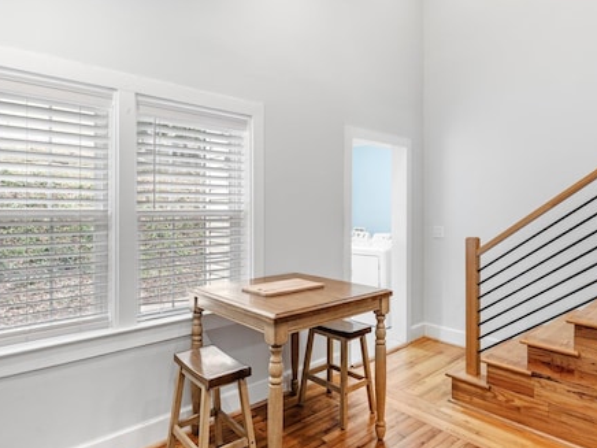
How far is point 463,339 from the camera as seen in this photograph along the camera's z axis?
3.80 m

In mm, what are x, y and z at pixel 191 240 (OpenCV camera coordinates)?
(-655, 100, 2491)

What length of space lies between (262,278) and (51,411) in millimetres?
1288

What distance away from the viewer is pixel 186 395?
239 centimetres

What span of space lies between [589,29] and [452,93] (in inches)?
45.4

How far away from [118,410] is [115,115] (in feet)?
5.10

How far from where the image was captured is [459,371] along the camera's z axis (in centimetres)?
293

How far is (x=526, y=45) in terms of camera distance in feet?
11.2

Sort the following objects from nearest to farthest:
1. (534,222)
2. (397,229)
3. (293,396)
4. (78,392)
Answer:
1. (78,392)
2. (293,396)
3. (534,222)
4. (397,229)

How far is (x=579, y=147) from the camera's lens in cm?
315

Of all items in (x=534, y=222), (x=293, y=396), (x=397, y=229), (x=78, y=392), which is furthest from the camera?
(x=397, y=229)

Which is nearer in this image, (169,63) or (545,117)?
(169,63)

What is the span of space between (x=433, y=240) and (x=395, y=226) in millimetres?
435

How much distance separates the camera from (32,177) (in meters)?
1.95

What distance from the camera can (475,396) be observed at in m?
2.64

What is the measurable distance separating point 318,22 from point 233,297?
2226 mm

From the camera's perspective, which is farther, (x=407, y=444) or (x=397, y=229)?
(x=397, y=229)

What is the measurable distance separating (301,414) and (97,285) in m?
1.49

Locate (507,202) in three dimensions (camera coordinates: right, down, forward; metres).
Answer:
(1.88, -0.20, 3.57)

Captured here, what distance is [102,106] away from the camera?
2.11 m

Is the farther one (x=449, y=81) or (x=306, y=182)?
(x=449, y=81)

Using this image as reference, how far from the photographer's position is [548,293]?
10.9ft

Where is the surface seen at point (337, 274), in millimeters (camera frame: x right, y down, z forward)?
(321, 409, 3257)
